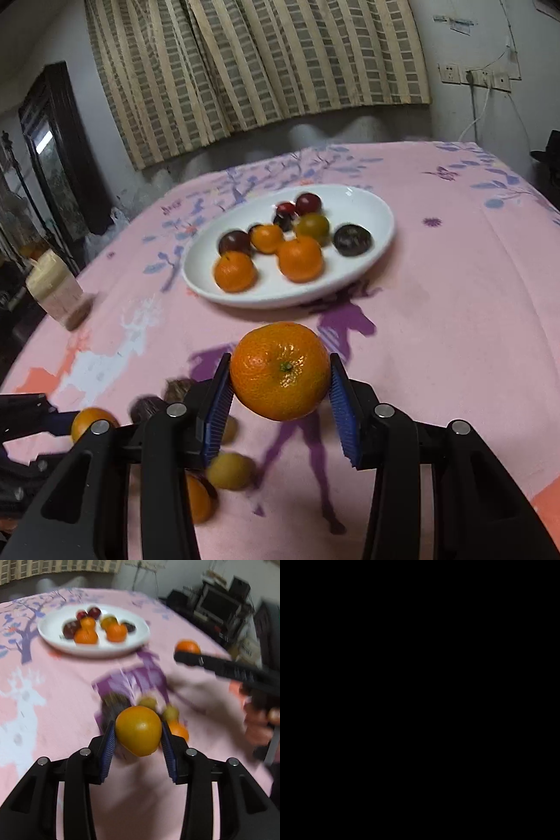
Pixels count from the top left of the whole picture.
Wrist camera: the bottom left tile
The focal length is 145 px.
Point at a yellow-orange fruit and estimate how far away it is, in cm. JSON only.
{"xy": [138, 731], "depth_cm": 10.2}
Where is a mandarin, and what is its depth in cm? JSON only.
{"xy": [187, 645], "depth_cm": 17.4}
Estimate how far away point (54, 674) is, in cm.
19.9
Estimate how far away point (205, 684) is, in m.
0.281
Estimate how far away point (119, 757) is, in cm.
14.9
